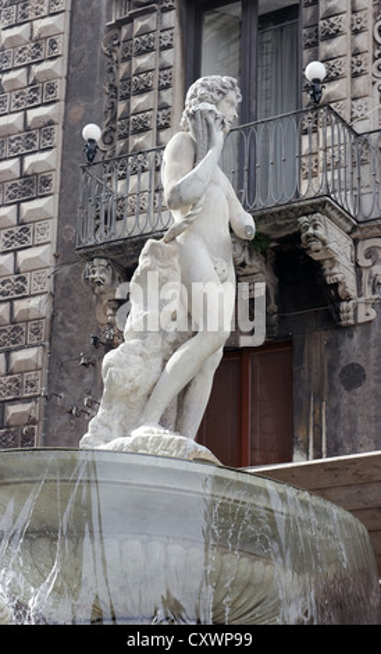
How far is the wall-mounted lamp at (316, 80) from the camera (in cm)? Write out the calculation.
Edges: (321, 61), (313, 104)
Physical span ≈ 39.5 cm
Span in the image = √((321 - 313)² + (104 - 61)²) = 44 px
Focal length ≈ 1710 px
Depth = focal length × physical span / span in the image = 1710 × 39.5 / 44 = 1535.1 cm
